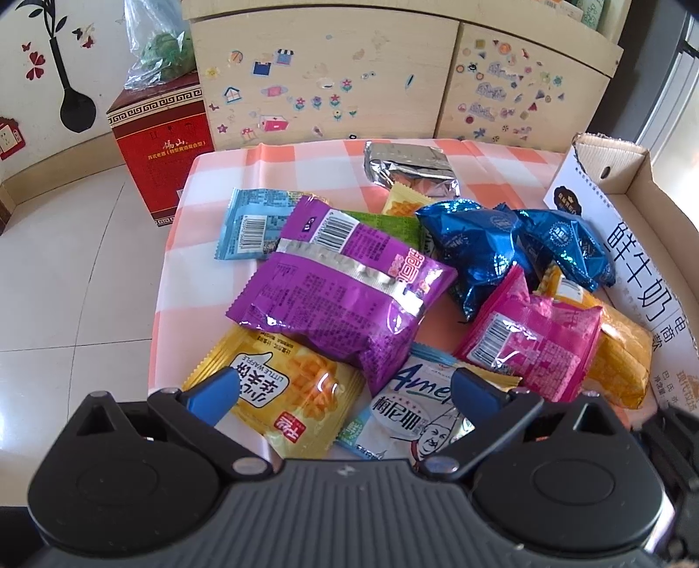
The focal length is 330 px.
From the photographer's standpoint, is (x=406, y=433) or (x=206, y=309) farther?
(x=206, y=309)

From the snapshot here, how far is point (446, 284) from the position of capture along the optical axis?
19.2cm

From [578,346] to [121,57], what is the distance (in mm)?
979

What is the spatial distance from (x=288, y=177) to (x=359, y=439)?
0.786ft

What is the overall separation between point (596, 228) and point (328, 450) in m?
0.281

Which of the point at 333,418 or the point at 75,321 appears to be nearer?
the point at 333,418

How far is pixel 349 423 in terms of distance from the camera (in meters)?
0.165

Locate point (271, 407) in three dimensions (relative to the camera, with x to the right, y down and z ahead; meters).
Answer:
(-0.037, 0.057, 0.152)

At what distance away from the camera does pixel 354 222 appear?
0.610 ft

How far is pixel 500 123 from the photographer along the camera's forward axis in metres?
0.351

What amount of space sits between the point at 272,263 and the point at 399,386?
0.338 feet

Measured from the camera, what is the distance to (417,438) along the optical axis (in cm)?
13.9

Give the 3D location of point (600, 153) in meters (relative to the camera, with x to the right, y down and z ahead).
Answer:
(0.265, -0.146, 0.237)

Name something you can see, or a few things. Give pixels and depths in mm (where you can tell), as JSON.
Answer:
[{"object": "purple packet", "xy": [345, 289], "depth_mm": 169}, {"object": "open cardboard box", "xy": [647, 245]}, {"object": "pink packet", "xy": [533, 345], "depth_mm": 157}, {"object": "red carton", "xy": [162, 144], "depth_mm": 462}, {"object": "orange packet", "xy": [621, 358], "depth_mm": 153}, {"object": "checked tablecloth", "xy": [271, 171], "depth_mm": 299}]

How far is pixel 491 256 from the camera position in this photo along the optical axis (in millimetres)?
183

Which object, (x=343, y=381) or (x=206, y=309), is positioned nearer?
(x=343, y=381)

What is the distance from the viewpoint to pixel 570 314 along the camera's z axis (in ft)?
0.498

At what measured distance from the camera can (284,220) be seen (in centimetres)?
23.0
